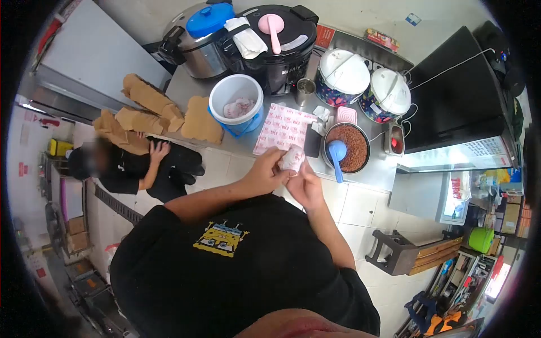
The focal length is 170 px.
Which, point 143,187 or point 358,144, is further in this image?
point 143,187

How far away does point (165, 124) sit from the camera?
822mm

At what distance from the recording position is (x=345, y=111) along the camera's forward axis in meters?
0.780

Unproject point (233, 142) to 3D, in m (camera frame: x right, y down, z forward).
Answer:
(-0.209, -0.126, 0.903)

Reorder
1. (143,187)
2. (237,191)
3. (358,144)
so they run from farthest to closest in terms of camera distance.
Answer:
(143,187) > (358,144) > (237,191)

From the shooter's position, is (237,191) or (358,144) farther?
(358,144)

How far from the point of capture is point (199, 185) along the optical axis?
1597mm

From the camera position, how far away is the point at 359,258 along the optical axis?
1562 millimetres

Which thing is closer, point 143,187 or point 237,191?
point 237,191

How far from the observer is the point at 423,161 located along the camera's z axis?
41.63 inches

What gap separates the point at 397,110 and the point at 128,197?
108.62 inches

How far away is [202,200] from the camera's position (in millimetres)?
398

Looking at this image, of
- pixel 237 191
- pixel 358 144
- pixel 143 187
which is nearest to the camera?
pixel 237 191

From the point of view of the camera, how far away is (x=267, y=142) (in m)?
0.853

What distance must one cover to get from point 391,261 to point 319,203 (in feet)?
4.526

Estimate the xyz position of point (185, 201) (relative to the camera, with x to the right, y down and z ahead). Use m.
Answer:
(-0.217, 0.088, 0.390)

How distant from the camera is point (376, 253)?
53.26 inches

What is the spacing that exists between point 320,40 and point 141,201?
2335 millimetres

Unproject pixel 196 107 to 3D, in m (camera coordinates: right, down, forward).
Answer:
(-0.422, -0.327, 0.855)

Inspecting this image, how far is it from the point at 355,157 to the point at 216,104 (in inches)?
25.88

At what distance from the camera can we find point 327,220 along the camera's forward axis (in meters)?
0.447

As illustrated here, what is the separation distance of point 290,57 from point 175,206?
666mm

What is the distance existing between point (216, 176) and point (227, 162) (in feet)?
0.592
